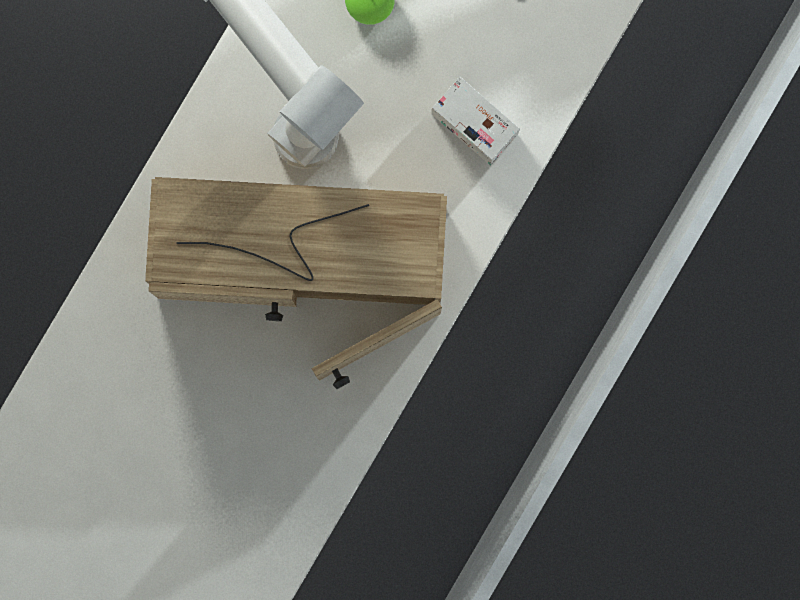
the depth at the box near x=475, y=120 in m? 4.69 metres
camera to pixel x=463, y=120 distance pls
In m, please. 4.69 metres
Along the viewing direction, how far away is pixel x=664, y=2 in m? 5.52 metres
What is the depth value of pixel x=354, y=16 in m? 4.73 metres
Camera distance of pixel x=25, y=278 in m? 5.49 metres
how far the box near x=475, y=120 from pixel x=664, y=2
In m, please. 0.94 metres
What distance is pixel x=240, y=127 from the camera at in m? 4.77 metres
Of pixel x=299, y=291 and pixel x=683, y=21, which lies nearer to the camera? Pixel x=299, y=291
